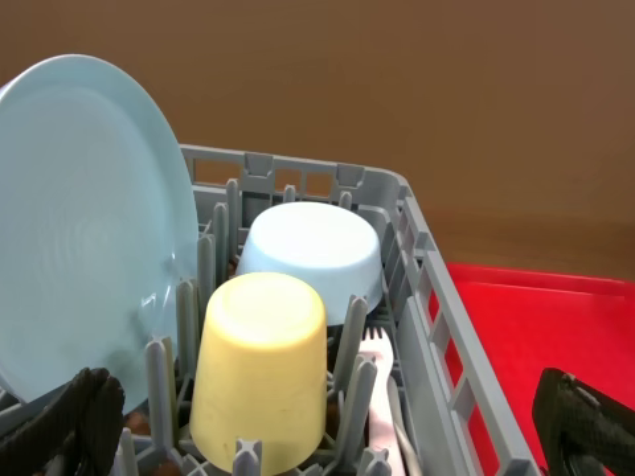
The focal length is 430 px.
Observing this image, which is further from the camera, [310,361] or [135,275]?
[135,275]

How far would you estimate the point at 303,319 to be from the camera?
20.2 cm

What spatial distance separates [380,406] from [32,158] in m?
0.223

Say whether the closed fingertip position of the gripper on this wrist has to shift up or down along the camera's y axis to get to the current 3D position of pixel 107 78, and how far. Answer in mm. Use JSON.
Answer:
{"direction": "up", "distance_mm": 120}

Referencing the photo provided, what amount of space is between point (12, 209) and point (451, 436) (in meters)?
0.234

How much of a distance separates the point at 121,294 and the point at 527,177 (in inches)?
22.41

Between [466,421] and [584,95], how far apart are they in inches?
20.81

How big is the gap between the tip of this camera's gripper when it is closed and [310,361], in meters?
0.111

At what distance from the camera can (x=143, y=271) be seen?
0.293m

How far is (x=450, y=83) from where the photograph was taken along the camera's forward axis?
1.820 feet

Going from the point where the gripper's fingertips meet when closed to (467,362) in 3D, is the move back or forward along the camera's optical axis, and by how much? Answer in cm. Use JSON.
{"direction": "forward", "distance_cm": 11.8}

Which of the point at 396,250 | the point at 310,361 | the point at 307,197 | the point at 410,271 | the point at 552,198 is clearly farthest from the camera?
the point at 552,198

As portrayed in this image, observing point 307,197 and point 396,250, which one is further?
point 307,197

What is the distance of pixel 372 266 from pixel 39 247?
7.85 inches

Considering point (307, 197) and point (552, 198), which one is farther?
point (552, 198)

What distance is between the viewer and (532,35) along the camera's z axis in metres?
0.527

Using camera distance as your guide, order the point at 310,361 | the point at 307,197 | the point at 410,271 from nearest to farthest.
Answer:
the point at 310,361 < the point at 410,271 < the point at 307,197

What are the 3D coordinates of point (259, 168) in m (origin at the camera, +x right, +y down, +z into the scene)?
(-0.059, -0.071, 0.446)

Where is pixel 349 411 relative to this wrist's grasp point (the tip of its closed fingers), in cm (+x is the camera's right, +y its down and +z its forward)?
(1.6, 6.1, 13.8)

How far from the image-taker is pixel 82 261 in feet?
0.785

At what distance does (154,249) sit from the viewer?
0.302 m

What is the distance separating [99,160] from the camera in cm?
25.2

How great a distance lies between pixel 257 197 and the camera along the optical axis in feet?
1.503

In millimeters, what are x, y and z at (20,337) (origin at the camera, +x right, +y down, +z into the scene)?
(-130, 44, 190)

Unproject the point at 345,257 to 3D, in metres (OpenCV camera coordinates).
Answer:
(0.020, 0.013, 0.297)

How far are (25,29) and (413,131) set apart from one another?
19.68 inches

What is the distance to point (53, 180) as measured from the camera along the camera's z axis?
8.52 inches
